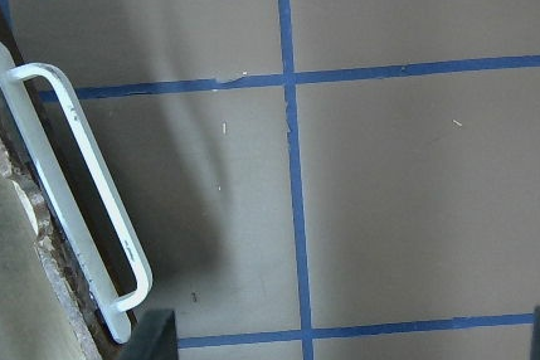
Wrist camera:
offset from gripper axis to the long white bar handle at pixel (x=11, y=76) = left by 19 centimetres; up by 6 centimetres
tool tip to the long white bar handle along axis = 20 centimetres
